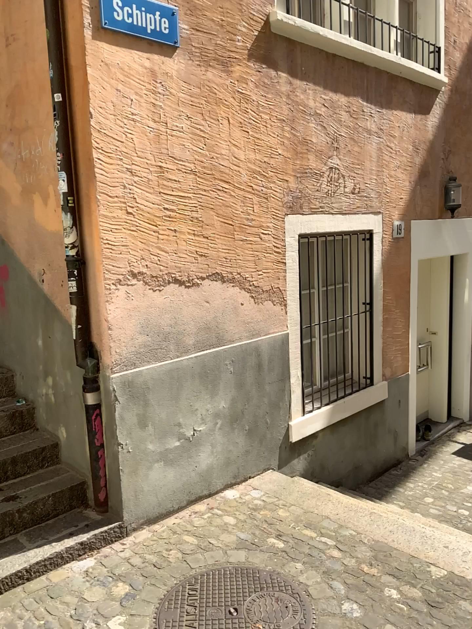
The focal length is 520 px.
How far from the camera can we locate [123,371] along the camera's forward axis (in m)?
2.94

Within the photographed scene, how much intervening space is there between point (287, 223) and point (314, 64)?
1.24 meters

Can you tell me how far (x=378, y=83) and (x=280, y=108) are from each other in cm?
137

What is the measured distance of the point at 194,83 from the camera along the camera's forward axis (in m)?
3.14

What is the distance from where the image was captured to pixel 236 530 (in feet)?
9.93

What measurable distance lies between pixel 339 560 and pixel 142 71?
2830 mm

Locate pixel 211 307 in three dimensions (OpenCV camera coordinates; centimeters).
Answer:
(-17, -4, 341)

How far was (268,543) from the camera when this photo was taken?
9.53ft

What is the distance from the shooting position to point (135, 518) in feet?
10.1

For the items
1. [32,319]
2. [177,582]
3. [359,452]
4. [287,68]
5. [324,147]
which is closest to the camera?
[177,582]

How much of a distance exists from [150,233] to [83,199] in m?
0.41

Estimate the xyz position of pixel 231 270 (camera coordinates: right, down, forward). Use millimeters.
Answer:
(-39, -284, 3502)

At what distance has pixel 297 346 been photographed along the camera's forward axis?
412 cm

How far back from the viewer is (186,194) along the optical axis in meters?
3.18

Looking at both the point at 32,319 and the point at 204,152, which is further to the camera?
the point at 32,319

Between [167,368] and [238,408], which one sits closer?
[167,368]

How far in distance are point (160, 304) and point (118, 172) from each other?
0.79 metres

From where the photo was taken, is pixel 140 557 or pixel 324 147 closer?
pixel 140 557

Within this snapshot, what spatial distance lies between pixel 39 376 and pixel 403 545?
244cm

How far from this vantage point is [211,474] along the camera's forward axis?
3.52 metres

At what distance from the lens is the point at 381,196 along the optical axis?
478cm

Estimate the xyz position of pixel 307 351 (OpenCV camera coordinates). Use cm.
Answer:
(62, 34, 461)

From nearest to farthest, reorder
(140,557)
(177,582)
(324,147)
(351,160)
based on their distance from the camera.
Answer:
(177,582) → (140,557) → (324,147) → (351,160)
